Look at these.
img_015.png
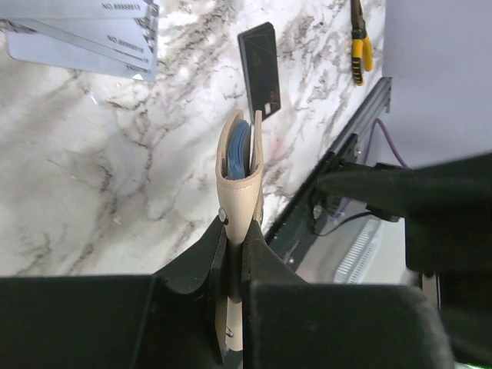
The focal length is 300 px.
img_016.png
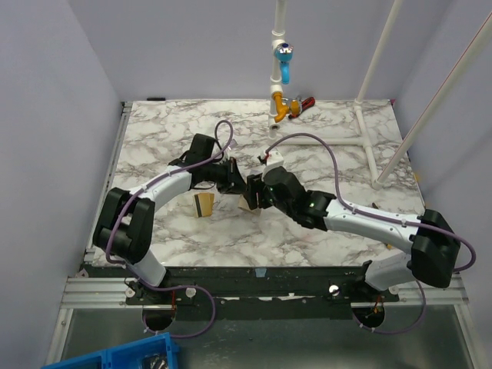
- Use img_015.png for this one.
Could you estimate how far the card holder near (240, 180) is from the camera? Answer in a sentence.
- The camera is separated from the card holder near (240, 180) by 10.0 centimeters.
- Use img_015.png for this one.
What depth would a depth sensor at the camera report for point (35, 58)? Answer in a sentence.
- The image puts point (35, 58) at a depth of 15.4 centimeters.
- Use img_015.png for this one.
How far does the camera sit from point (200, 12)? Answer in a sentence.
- Looking through the camera, point (200, 12) is about 22.9 centimeters away.
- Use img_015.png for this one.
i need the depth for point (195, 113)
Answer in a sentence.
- As far as I can tell, point (195, 113) is 25.1 centimeters from the camera.
